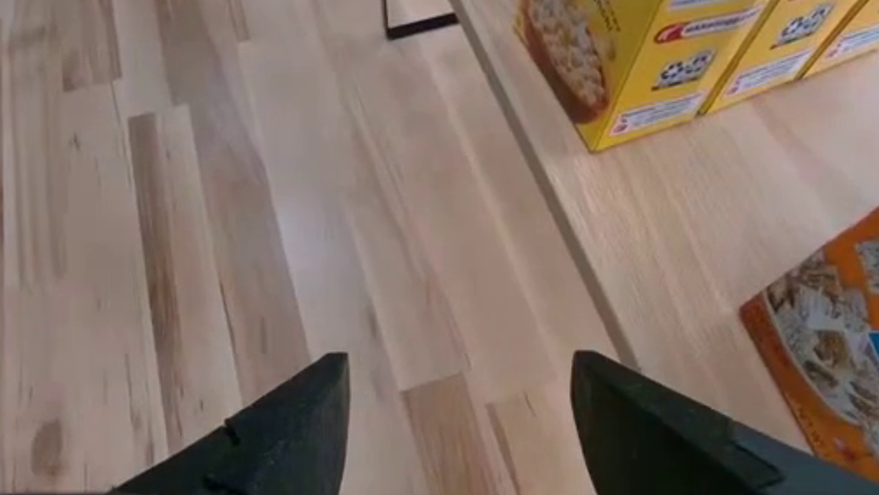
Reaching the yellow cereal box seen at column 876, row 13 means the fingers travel 156 millimetres to the right, 74 millimetres up and 128 millimetres forward.
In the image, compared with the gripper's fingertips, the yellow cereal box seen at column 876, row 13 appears higher.
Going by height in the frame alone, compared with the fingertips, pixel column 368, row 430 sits lower.
